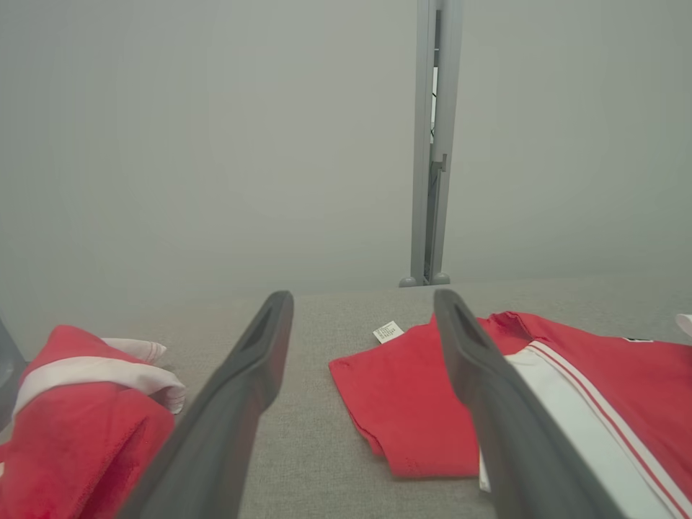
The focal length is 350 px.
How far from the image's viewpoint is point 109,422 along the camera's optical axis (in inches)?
8.97

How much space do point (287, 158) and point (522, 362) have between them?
0.528 metres

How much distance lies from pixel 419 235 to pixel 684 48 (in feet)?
1.969

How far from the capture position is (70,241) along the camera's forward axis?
2.383 ft

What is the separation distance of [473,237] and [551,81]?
328mm

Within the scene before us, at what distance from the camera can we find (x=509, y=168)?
68.1 cm

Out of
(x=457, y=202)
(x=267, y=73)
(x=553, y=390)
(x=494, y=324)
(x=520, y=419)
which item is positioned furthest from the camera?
(x=457, y=202)

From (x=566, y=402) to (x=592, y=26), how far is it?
658 millimetres

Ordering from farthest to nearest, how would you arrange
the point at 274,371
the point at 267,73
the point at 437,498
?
the point at 267,73 > the point at 437,498 > the point at 274,371

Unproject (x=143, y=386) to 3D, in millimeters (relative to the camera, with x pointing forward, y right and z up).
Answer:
(271, -148, -93)

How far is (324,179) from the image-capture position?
681 millimetres

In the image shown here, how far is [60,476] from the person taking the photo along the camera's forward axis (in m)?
0.216

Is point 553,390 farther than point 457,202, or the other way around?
point 457,202

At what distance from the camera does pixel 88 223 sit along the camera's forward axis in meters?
0.710

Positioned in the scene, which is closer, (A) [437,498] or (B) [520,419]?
(B) [520,419]

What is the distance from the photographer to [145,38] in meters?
0.571

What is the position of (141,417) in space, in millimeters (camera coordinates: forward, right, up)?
(239, -132, -103)

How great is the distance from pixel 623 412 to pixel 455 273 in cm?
55.1

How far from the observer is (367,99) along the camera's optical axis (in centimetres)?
61.8

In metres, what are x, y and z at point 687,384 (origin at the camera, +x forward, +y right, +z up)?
(0.250, 0.264, -0.097)

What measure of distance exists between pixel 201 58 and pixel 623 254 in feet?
3.108

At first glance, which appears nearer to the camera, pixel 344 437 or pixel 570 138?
pixel 344 437

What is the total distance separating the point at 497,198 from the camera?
709 mm
